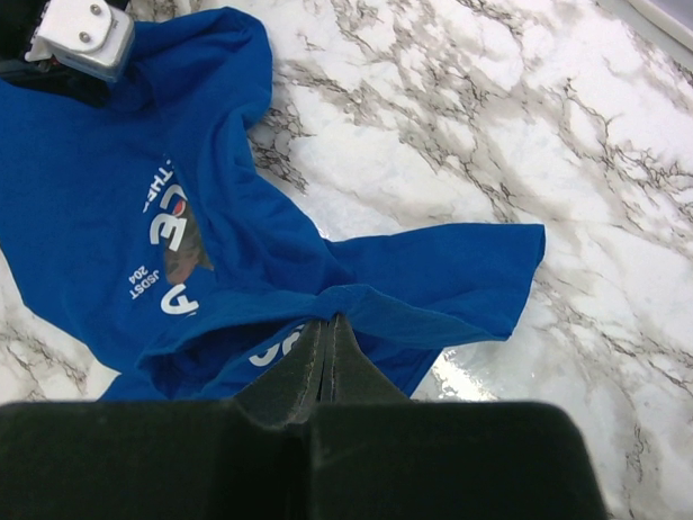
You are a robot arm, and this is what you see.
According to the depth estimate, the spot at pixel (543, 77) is 40.7 cm from the camera.
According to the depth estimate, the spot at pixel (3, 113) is 45.4 cm from the camera.
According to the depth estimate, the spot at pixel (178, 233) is 40.9 cm from the camera.
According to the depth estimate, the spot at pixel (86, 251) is 40.9 cm from the camera.
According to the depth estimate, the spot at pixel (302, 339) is 11.9 cm from the camera.
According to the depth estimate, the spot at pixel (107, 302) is 39.1 cm from the camera.
